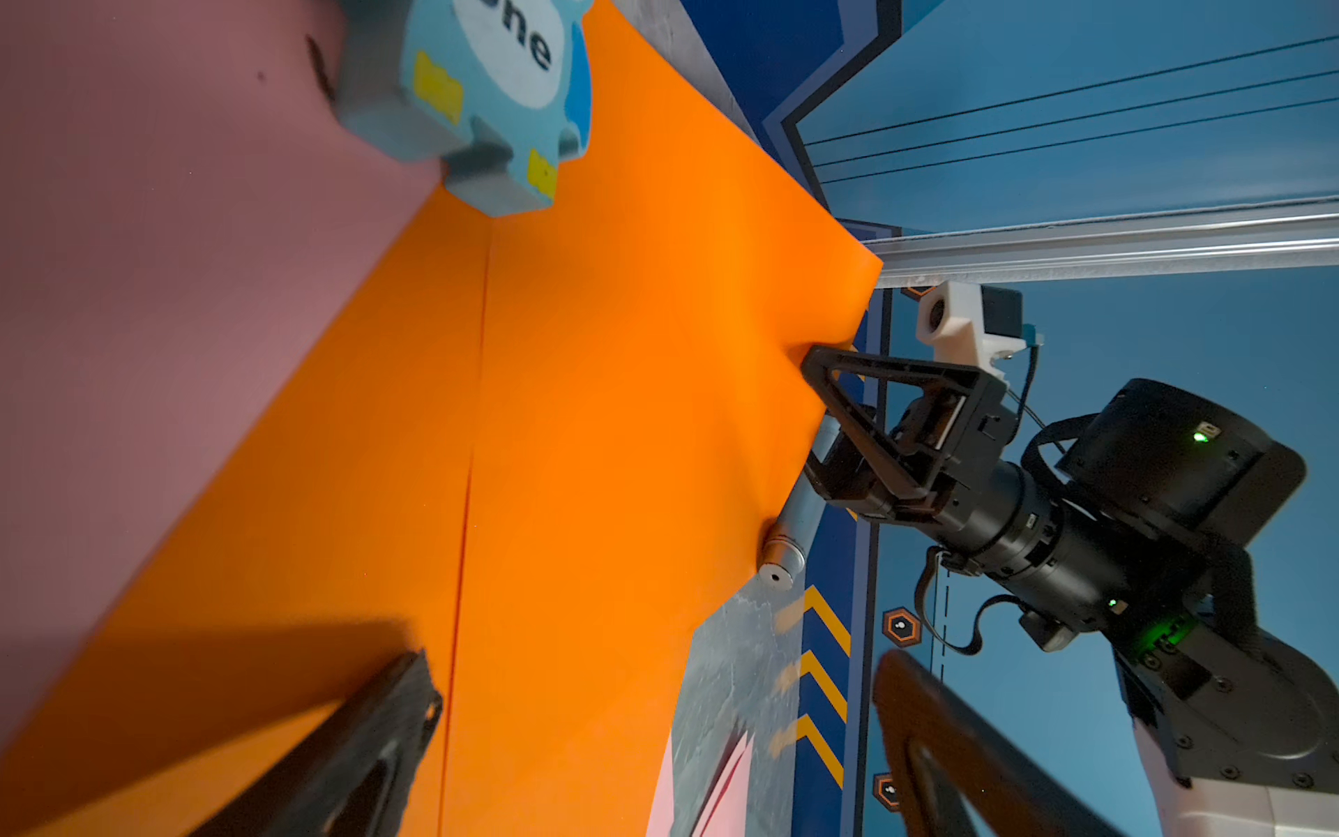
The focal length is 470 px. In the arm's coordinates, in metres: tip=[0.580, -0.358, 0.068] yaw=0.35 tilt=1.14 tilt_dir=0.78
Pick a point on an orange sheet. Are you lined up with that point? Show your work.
Orange sheet: at (616, 434)
Spot straight below the gripper: (491, 623)
Gap right in the picture: about 0.048 m
Gap up in the picture: about 0.039 m
Picture right, in the arm's axes = (cos(yaw), sin(yaw)) = (cos(0.35), sin(0.35)) = (0.939, 0.343)
Picture up, in the arm's axes = (-sin(yaw), cos(yaw)) = (-0.343, 0.939)
Move = gap right * picture right + gap up * picture up = 0.048 * (0.939, 0.343) + 0.039 * (-0.343, 0.939) = (0.032, 0.053) m
Target = tip + move = (0.580, -0.358) + (0.032, 0.053) = (0.612, -0.305) m
Distance to move = sqrt(0.032^2 + 0.053^2) = 0.062 m
Lined up (within 0.02 m)? 0.062 >= 0.02, so no
